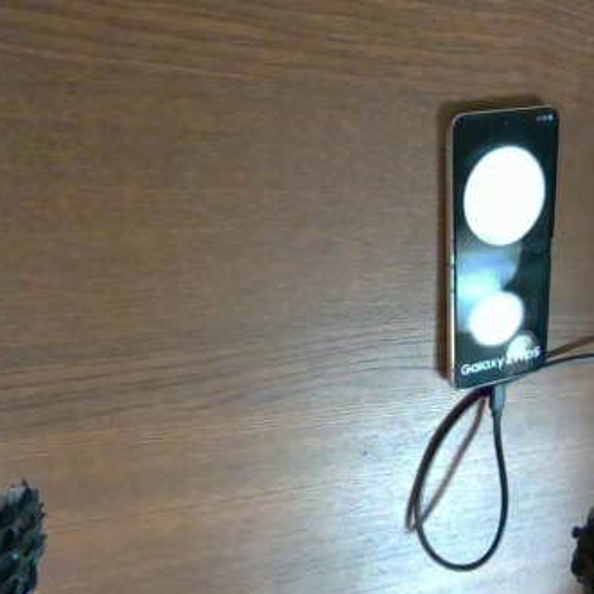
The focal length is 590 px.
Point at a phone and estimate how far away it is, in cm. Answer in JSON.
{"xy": [503, 140], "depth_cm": 32.2}
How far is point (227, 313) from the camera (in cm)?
30.5
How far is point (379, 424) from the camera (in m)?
0.363
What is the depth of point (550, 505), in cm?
44.5
